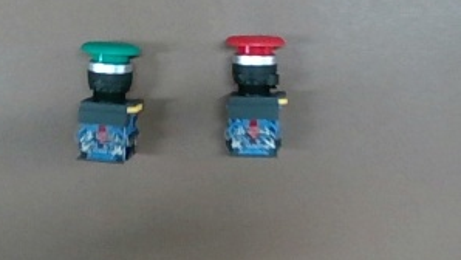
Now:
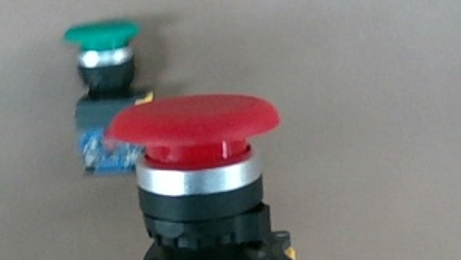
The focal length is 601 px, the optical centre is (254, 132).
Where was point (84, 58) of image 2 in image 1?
[93, 66]
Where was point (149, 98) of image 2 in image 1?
[138, 108]
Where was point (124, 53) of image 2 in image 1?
[126, 68]
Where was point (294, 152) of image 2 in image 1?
[249, 167]
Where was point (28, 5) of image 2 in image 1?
[56, 21]
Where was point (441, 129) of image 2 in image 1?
[368, 165]
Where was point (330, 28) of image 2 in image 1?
[289, 72]
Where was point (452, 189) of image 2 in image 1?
[372, 216]
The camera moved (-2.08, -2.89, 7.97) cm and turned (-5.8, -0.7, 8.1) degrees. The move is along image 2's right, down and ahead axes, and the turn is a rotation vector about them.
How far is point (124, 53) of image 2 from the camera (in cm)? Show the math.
Same point in image 1: (126, 68)
Lens distortion: small
With the camera's turn undone = (126, 68) rotated by (5.8, 0.7, -8.1) degrees = (120, 25)
Parallax in y = 25 - 53 = -28 px
Pixels from centre = 25 - 132 = -107 px
Depth = (focal length * move down - pixels from centre * move ahead) / parallax = (601 * (-2.89) - (-107) * 7.97) / (-28) = (-1736.89 - (-852.79)) / (-28) = -884.1 / (-28) = 31.6 cm
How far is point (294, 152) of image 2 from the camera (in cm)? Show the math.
Same point in image 1: (249, 167)
Lens distortion: small
With the camera's turn undone = (249, 167) rotated by (5.8, 0.7, -8.1) degrees = (257, 106)
Parallax in y = 106 - 152 = -46 px
Pixels from centre = 106 - 132 = -26 px
Depth = (focal length * move down - pixels from centre * move ahead) / parallax = (601 * (-2.89) - (-26) * 7.97) / (-46) = (-1736.89 - (-207.22)) / (-46) = -1529.67 / (-46) = 33.3 cm
